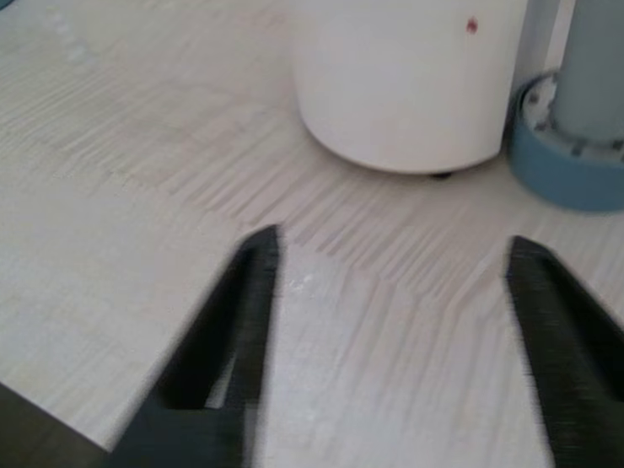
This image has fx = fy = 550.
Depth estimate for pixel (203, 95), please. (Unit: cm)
I'd estimate 57.0 centimeters.
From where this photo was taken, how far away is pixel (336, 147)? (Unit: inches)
17.8 inches.
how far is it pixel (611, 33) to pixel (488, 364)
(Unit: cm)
Best guess: 21.7 centimeters.
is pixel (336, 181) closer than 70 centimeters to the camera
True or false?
true
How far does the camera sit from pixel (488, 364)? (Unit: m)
Depth: 0.340 meters.
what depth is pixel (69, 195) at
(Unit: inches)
19.4 inches.
